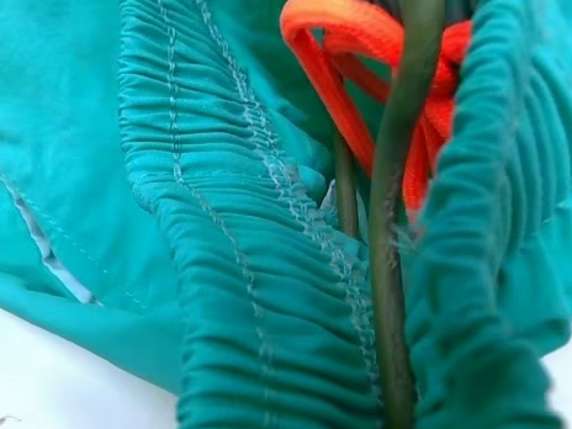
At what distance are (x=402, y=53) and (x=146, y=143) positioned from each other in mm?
58

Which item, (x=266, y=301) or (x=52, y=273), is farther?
(x=52, y=273)

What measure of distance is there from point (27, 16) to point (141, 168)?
6.9 cm

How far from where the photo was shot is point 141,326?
0.387 ft

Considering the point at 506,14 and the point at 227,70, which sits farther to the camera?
the point at 227,70

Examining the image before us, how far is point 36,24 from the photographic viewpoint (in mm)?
137

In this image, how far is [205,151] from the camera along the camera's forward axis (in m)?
0.103

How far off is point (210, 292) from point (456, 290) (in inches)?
1.51

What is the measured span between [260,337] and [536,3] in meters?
0.065

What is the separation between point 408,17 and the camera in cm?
7.0

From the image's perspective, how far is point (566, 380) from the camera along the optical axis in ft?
0.585

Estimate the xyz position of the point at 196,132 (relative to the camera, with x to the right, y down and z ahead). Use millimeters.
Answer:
(-19, -17, 105)

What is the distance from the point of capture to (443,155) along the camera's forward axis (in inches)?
2.68

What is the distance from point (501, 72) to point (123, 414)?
0.136 m

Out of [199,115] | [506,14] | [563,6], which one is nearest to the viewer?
[506,14]

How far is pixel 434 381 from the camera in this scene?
0.207 ft

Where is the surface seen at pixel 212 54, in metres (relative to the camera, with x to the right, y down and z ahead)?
(-0.017, -0.037, 0.115)

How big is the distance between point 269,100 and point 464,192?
63 millimetres

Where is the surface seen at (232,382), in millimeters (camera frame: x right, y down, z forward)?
(-8, 26, 74)

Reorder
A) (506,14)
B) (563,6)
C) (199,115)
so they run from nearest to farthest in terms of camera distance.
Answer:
(506,14) < (199,115) < (563,6)

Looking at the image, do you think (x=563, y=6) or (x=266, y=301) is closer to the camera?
(x=266, y=301)

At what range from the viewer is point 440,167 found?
2.68 inches

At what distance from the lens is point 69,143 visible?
131 millimetres
